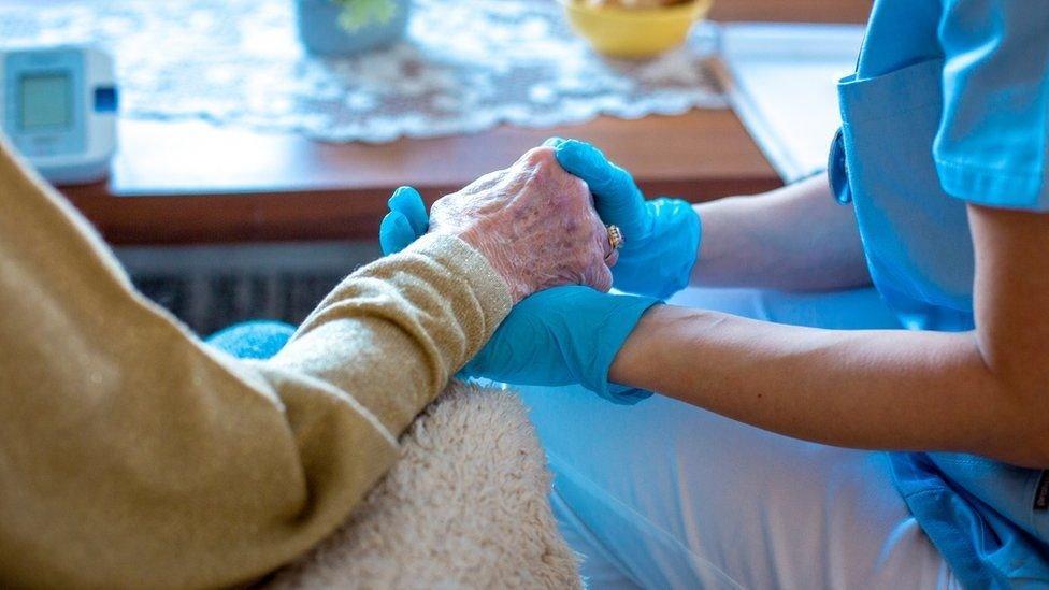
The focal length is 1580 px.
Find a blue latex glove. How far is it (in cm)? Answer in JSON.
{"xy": [541, 325], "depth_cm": 111.3}
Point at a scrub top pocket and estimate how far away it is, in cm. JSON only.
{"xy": [907, 197], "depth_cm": 108.6}
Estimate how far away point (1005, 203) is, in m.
0.940
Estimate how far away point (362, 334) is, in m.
0.977
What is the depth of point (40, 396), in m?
0.839
